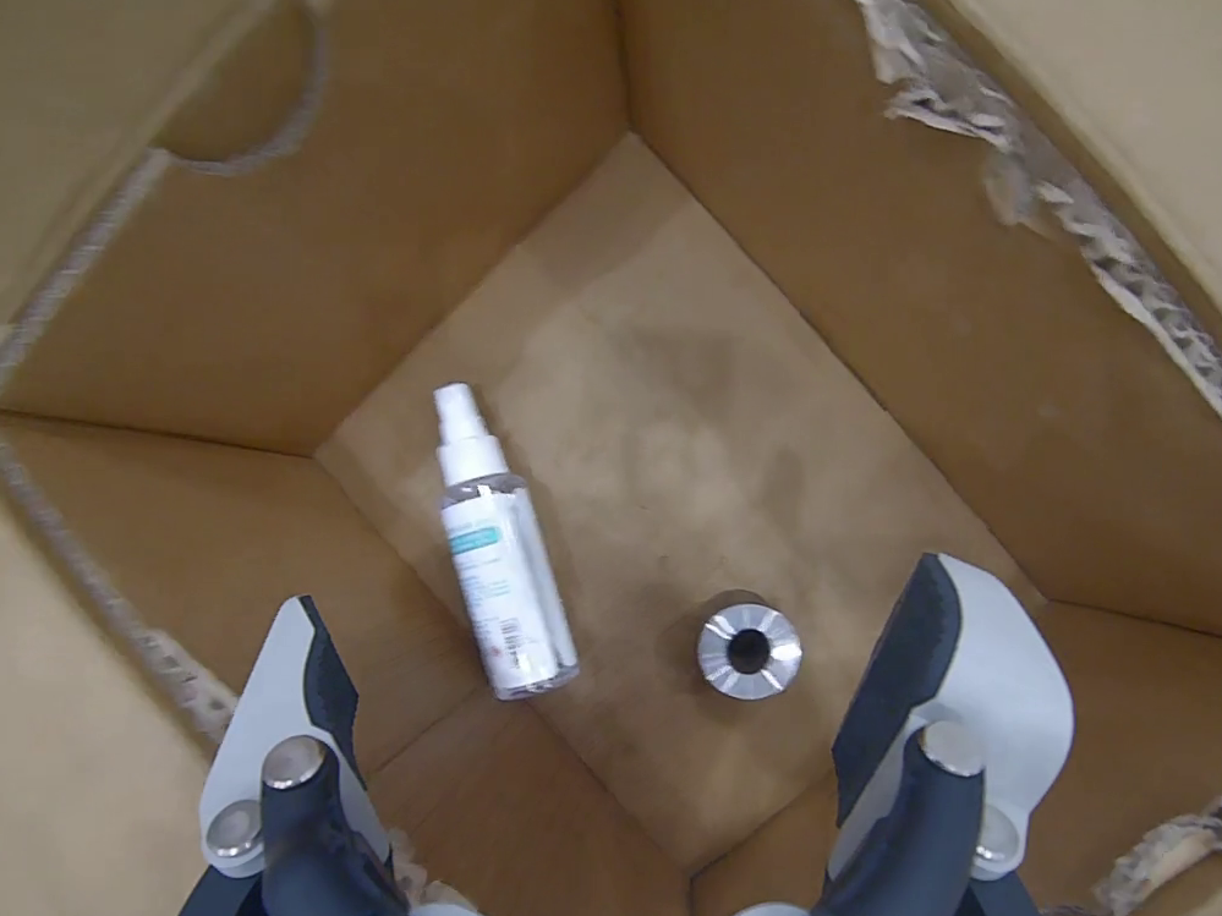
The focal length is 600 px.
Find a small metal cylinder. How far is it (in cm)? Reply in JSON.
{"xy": [748, 647], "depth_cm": 23.8}
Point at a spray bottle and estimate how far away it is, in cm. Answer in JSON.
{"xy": [487, 509], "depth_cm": 24.8}
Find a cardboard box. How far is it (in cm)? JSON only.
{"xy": [781, 270], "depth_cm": 25.4}
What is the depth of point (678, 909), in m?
0.264
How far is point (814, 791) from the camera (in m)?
0.275
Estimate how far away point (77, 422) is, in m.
0.176
